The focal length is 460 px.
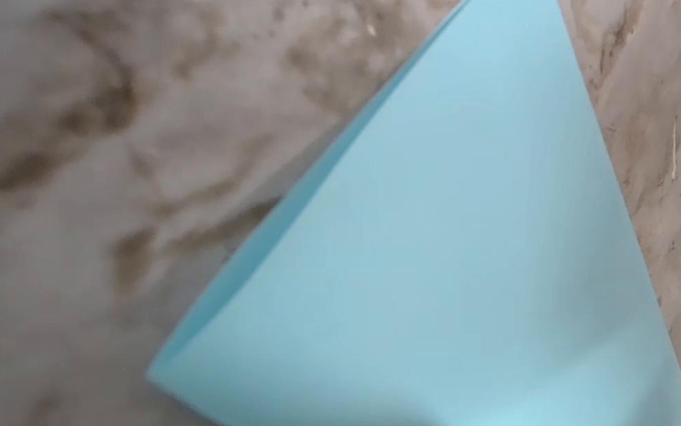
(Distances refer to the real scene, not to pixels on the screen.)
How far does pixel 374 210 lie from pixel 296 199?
13mm

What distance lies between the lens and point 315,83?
0.231ft

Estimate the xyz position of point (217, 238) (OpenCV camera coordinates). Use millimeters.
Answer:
(-15, 3, 66)

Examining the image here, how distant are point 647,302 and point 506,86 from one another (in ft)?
0.314

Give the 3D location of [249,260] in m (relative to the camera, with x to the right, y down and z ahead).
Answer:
(-0.011, 0.006, 0.068)

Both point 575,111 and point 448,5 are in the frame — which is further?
point 575,111

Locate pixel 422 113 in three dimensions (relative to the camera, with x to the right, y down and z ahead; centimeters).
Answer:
(1.5, -1.6, 8.0)

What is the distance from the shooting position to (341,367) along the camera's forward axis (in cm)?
7.7

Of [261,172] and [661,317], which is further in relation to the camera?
[661,317]

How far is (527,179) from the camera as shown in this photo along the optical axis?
9.6 centimetres

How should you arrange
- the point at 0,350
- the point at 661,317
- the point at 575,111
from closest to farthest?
the point at 0,350 < the point at 575,111 < the point at 661,317

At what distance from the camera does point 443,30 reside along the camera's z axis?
0.265 feet

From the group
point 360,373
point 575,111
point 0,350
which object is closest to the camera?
point 0,350

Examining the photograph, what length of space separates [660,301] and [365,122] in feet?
0.441

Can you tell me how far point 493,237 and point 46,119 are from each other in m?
0.071

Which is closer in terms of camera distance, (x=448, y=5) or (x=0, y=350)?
(x=0, y=350)

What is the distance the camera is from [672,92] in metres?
0.130

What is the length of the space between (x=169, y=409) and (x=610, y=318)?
0.115 m

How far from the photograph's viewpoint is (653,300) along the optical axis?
0.138 meters

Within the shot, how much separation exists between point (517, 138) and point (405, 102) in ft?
0.097

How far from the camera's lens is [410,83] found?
7.8 centimetres

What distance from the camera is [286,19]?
0.221 ft

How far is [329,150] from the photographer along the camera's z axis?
0.073m
